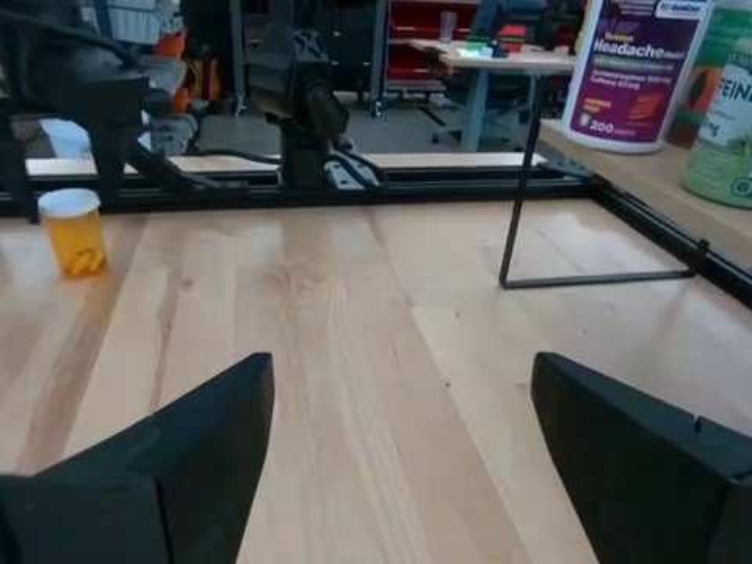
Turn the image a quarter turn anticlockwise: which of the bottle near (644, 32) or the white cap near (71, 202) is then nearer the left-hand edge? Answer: The bottle
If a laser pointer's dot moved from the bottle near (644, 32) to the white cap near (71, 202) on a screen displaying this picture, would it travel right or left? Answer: Left
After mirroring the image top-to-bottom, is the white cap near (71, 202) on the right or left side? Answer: Left
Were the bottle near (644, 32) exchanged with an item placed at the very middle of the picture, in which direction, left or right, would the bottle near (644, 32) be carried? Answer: Left
